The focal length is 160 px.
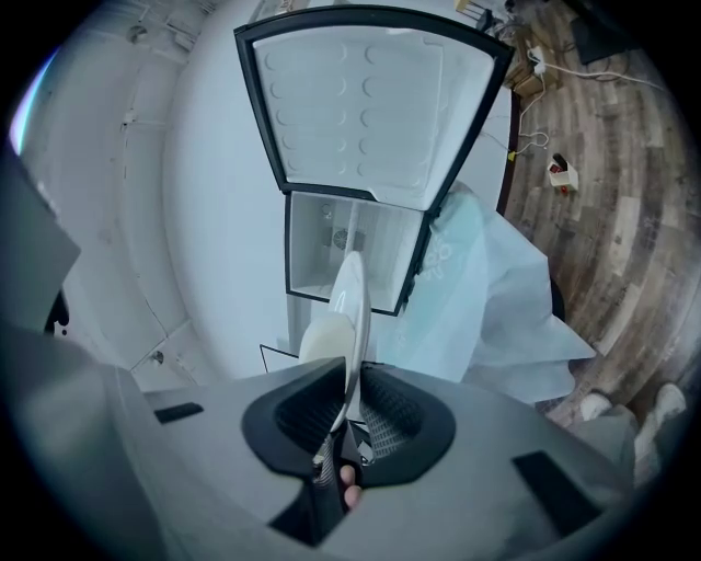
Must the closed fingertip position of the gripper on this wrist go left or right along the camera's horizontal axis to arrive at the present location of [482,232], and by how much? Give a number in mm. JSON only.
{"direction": "right", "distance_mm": 230}

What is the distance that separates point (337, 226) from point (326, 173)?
12.91 inches

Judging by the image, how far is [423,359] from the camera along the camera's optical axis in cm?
36.2

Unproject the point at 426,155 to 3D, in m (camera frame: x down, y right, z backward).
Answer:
(-0.248, 0.151, -0.271)

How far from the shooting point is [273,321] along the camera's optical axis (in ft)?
4.38

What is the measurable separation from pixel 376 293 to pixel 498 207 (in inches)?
40.96

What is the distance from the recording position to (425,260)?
479 millimetres

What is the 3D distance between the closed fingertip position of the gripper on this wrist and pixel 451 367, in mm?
254

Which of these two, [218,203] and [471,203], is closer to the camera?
[471,203]

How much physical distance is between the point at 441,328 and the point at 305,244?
535 mm

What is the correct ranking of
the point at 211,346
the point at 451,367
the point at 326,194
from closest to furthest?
1. the point at 451,367
2. the point at 326,194
3. the point at 211,346

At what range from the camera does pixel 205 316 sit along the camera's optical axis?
5.015ft

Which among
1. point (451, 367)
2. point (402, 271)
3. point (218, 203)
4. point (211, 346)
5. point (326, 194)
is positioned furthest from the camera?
point (211, 346)

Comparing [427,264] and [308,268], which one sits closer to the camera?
[427,264]

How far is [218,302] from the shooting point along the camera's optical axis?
1.39 m

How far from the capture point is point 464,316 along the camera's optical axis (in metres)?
0.25

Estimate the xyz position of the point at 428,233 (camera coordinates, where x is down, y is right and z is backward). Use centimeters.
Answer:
(-13.4, 23.7, -47.1)

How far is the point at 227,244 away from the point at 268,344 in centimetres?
100.9

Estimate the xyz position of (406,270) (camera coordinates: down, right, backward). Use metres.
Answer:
(-0.025, 0.180, -0.522)

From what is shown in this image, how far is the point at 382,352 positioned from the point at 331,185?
763 millimetres

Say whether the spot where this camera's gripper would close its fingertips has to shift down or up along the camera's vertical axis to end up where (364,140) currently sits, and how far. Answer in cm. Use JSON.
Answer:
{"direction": "up", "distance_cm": 32.6}

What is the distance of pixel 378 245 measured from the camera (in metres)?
0.70

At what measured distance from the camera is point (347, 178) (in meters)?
0.36

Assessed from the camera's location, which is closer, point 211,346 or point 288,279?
point 288,279

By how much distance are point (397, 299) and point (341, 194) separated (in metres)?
0.39

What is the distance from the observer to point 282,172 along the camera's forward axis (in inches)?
14.26

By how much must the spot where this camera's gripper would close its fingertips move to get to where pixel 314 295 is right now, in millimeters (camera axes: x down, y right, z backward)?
(13, -130, -500)
